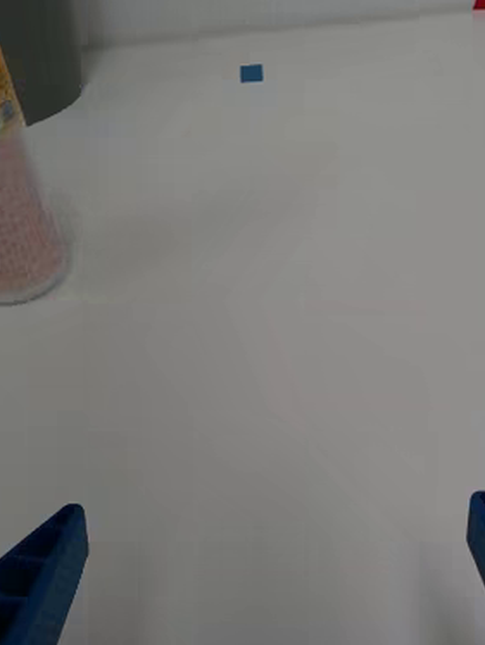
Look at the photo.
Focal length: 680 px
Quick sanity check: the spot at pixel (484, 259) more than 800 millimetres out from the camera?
nope
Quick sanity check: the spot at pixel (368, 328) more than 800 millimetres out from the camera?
nope
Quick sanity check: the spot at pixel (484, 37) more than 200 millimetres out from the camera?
yep
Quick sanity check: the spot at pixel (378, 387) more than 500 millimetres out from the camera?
nope
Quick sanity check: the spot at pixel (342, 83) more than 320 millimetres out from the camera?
yep
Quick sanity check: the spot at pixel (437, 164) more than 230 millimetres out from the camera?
yep
